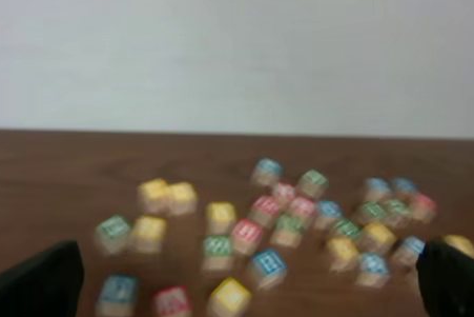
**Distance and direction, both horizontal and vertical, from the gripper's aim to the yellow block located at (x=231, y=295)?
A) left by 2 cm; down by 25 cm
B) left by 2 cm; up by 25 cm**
A

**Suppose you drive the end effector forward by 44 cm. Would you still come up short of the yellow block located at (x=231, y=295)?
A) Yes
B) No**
B

